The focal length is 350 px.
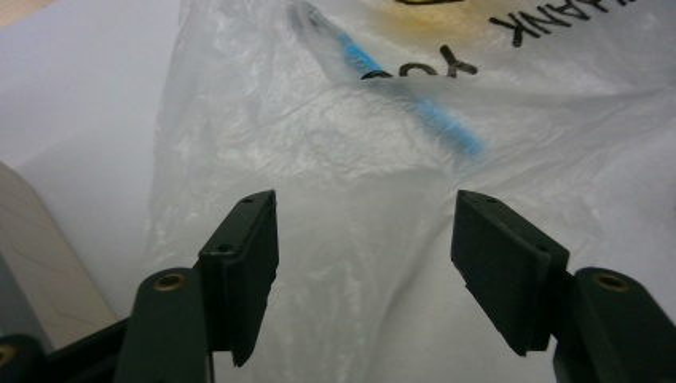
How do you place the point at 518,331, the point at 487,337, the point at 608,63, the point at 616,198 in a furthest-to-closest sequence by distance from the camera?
1. the point at 608,63
2. the point at 616,198
3. the point at 487,337
4. the point at 518,331

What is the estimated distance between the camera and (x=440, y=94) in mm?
220

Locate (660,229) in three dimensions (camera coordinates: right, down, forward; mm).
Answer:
(165, 19, 175)

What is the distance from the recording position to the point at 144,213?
191 mm

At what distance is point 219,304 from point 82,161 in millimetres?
200

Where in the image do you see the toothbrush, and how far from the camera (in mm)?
(447, 130), 207 mm

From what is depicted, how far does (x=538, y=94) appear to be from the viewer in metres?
0.218

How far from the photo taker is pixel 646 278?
6.46 inches

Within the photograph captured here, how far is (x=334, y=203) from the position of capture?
0.188 meters

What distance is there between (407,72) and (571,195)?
0.406ft

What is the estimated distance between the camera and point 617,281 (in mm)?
64

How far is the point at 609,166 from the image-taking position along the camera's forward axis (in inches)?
7.59

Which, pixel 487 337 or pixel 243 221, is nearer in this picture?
pixel 243 221

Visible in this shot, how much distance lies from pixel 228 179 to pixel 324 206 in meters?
0.058

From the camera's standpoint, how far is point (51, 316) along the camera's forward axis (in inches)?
4.33

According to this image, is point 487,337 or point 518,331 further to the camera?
point 487,337

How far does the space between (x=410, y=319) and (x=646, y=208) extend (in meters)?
0.140

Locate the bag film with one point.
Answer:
[319,144]

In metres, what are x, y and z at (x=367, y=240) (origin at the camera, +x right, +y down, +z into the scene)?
(0.015, 0.025, 0.178)
